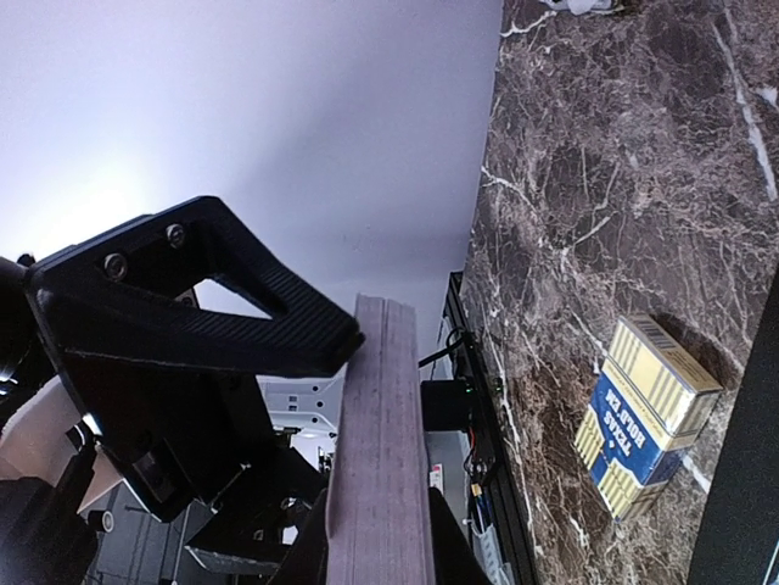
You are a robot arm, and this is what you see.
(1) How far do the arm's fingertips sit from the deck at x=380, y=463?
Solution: about 1.3 inches
